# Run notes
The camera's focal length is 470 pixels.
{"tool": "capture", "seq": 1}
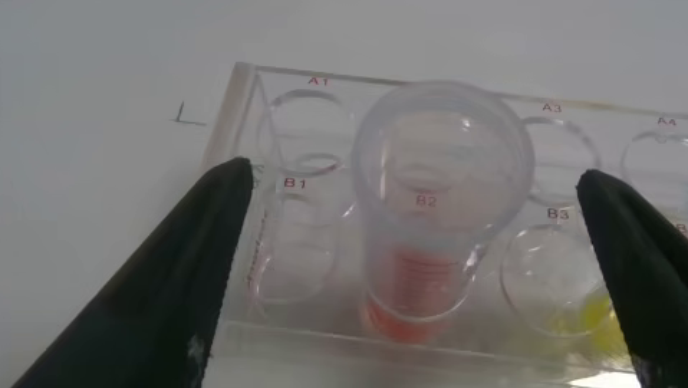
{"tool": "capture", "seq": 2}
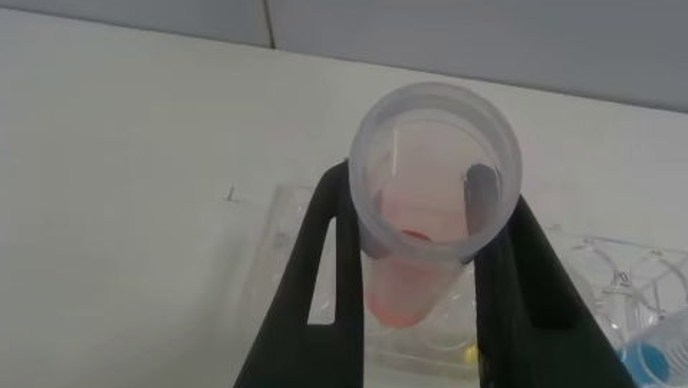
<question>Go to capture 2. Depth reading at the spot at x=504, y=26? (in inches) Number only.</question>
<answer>14.0</answer>
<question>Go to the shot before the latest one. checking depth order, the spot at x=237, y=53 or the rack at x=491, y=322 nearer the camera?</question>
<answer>rack at x=491, y=322</answer>
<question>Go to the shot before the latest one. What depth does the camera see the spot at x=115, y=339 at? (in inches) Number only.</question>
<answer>2.9</answer>
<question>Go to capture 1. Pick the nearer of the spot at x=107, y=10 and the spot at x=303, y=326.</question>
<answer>spot at x=303, y=326</answer>
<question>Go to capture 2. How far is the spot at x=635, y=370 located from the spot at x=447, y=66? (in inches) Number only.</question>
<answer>10.6</answer>
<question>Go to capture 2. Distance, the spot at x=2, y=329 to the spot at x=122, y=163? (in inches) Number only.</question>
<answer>5.1</answer>
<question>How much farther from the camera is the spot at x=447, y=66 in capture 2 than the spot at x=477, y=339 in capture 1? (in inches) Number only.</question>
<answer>8.6</answer>
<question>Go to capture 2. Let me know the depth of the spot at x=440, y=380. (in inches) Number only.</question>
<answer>10.8</answer>
